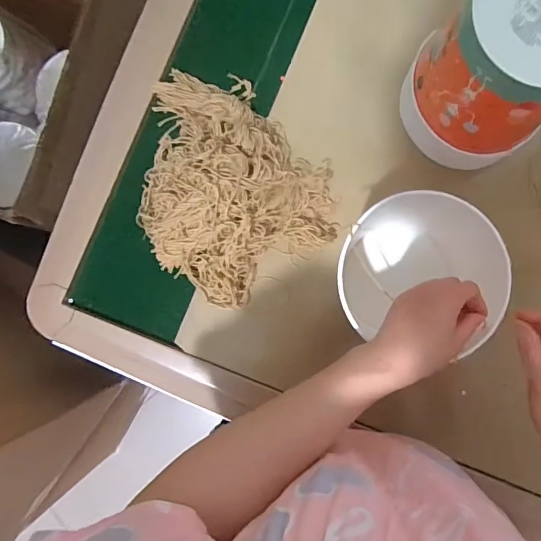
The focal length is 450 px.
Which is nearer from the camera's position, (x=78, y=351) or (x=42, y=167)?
(x=78, y=351)

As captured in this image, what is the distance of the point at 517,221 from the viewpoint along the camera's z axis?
549 millimetres

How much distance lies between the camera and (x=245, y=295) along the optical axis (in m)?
0.554

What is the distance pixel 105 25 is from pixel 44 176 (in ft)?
0.796

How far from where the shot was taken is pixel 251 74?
599mm

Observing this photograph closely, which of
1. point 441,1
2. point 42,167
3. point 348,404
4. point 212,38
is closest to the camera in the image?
point 348,404

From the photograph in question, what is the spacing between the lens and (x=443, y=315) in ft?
1.178

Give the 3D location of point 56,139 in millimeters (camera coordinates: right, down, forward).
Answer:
(-310, -192, 699)

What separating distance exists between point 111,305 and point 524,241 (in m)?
0.529

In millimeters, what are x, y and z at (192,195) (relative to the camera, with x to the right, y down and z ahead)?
(-87, -85, 524)

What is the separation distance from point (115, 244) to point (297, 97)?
0.954 feet

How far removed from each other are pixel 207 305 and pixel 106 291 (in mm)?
129

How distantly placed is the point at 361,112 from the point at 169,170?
249 mm

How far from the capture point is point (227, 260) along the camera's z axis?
53.9 centimetres

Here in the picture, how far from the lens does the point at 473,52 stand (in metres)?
0.372

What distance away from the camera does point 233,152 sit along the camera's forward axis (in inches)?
20.38

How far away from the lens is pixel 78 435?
0.823 meters

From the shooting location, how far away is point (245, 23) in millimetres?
594

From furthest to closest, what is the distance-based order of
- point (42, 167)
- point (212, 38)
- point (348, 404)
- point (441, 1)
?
point (42, 167)
point (212, 38)
point (441, 1)
point (348, 404)

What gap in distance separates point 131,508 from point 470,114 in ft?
1.482

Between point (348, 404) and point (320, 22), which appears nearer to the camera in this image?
point (348, 404)

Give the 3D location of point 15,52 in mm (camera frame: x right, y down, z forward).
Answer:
(-504, -437, 963)

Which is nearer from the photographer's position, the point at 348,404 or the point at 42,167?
the point at 348,404
